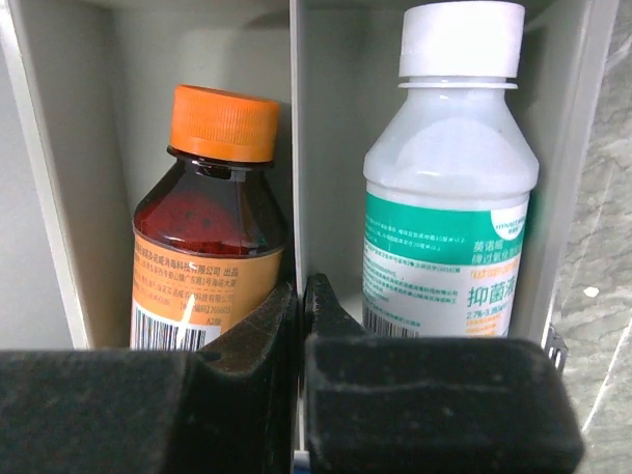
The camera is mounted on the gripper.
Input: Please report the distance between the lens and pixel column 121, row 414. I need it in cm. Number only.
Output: 3.1
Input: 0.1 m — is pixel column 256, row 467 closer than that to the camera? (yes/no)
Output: Yes
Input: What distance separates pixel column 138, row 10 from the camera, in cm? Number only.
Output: 12.2
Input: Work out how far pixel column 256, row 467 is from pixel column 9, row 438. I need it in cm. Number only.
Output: 4.3
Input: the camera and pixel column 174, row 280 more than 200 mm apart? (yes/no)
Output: No
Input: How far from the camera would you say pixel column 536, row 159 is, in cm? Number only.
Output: 10.6
